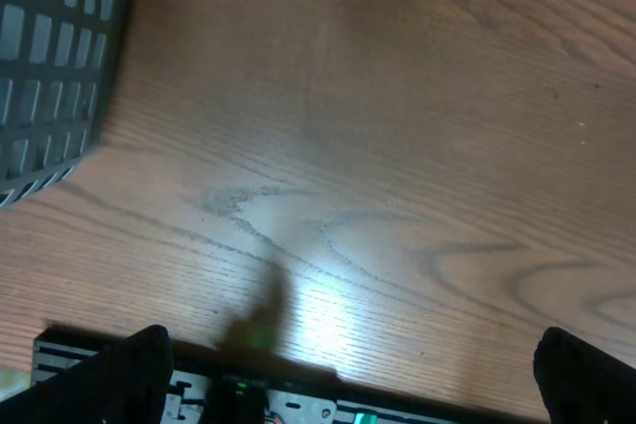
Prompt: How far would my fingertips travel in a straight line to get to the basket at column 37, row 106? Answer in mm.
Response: about 250 millimeters

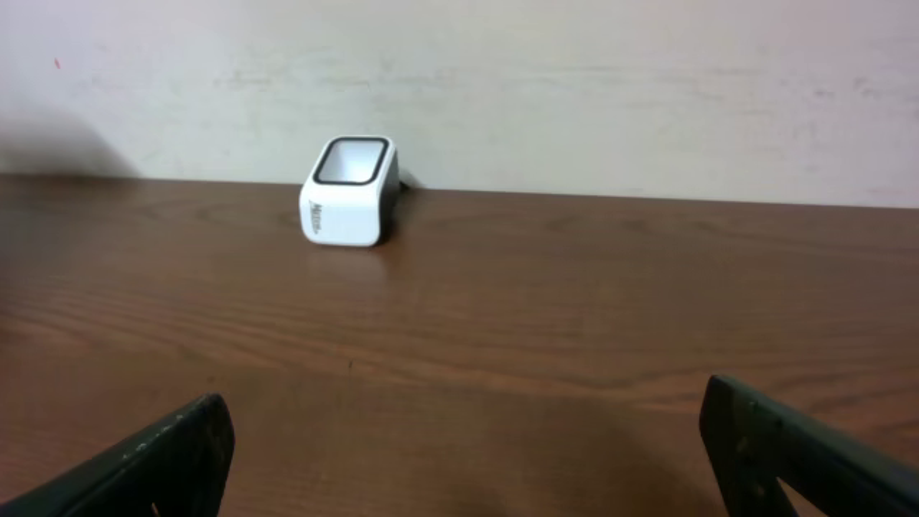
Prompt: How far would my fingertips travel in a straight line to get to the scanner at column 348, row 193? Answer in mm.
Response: about 409 millimeters

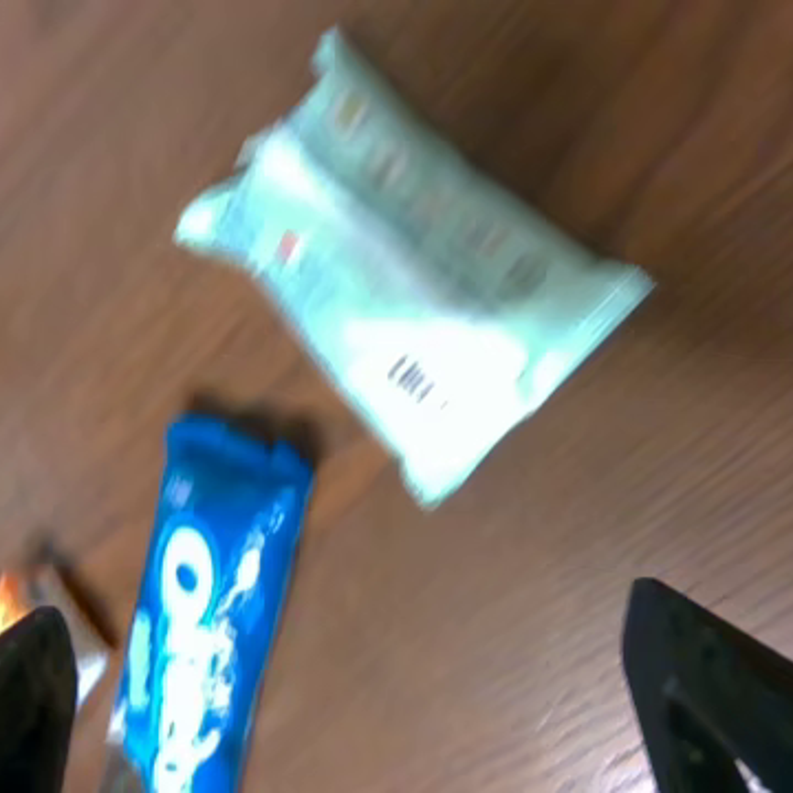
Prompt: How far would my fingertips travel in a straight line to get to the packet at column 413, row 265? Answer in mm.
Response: about 139 millimeters

